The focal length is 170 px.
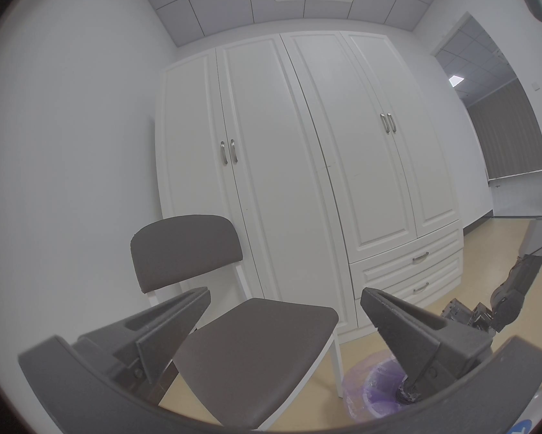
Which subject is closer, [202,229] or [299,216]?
[202,229]

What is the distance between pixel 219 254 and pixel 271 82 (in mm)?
829

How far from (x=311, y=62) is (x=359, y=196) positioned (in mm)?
763

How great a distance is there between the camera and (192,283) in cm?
73.1

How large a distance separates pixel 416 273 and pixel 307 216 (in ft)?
2.177

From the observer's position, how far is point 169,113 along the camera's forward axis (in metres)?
0.730

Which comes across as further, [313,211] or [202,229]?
[313,211]

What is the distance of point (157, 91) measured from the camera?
73.4 cm

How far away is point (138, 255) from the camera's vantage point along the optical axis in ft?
1.326

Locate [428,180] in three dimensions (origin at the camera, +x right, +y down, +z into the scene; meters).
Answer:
(0.818, -0.185, 0.642)

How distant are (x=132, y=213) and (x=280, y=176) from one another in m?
0.822

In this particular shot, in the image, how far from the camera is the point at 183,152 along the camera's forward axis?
28.55 inches

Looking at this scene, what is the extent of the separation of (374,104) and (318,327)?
990 mm

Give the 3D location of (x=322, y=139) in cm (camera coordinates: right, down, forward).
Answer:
(22.6, -34.6, 68.0)

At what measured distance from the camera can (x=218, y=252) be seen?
0.594m

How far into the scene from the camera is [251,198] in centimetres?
70.6

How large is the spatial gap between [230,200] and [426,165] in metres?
1.011

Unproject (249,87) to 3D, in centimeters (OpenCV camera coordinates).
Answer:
(-11.9, -63.9, 69.7)

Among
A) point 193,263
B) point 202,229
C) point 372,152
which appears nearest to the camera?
point 193,263

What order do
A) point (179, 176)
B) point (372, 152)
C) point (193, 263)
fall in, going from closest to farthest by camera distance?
point (193, 263), point (372, 152), point (179, 176)

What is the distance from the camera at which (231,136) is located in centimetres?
70.7

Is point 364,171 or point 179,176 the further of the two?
point 179,176

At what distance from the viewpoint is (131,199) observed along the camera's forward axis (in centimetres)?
78.0
